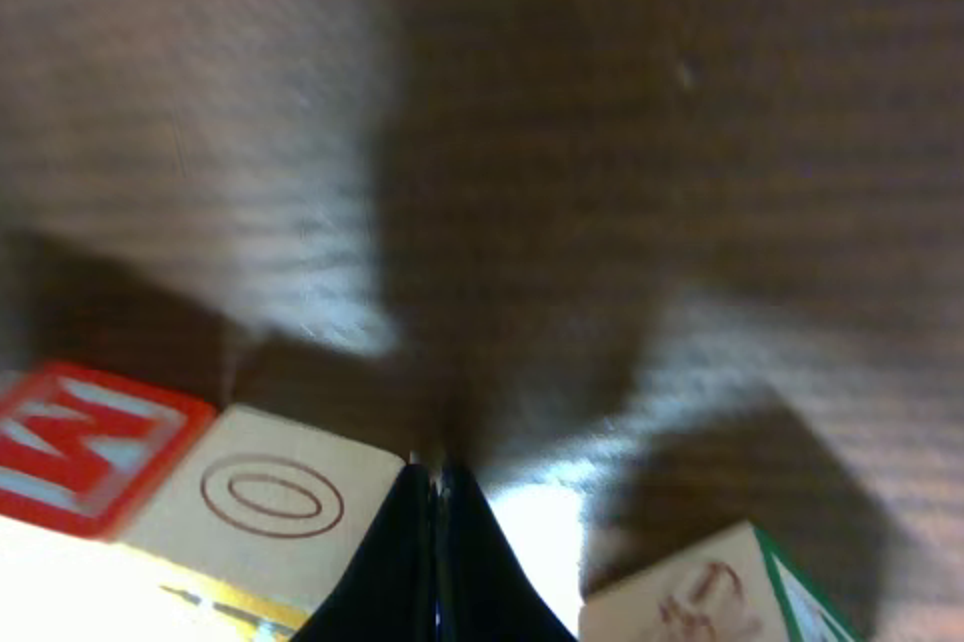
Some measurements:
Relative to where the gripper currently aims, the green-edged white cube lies 3.9 cm to the right and 0.0 cm down.
